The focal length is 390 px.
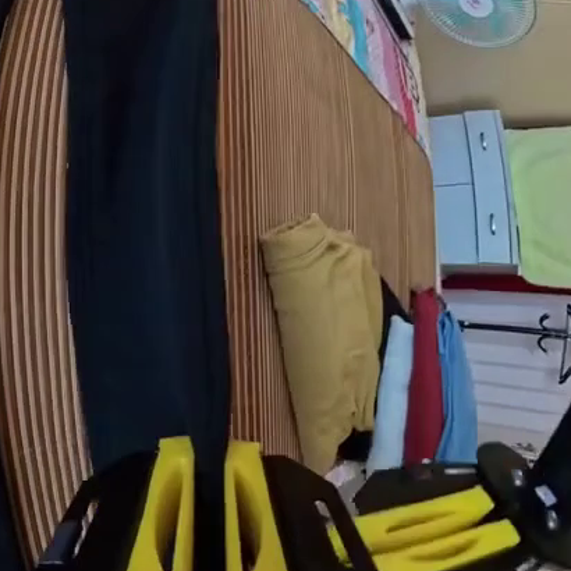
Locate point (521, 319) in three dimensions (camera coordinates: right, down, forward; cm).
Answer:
(164.1, 10.3, 257.7)

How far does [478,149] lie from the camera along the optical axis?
239.3 centimetres

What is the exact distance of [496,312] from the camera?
2684 millimetres

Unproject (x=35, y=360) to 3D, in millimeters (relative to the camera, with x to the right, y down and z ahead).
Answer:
(-186, 43, 256)

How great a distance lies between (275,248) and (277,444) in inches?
10.14

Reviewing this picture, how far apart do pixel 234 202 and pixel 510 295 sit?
8.875 ft

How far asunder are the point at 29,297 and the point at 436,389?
23.58 inches

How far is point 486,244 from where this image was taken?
2298 millimetres

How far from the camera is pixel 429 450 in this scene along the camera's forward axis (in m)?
0.60

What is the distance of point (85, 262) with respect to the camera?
0.29m

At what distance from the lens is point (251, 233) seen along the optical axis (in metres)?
0.49

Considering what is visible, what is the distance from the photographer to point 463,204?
7.835ft

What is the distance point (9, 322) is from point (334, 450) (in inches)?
18.13

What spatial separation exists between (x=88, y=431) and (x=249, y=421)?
8.62 inches

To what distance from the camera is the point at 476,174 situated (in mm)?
2375

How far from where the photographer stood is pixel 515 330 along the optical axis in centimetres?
258.6

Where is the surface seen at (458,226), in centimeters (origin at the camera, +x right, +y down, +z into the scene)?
(104.0, -41.8, 239.0)

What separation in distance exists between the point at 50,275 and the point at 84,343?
0.06 metres
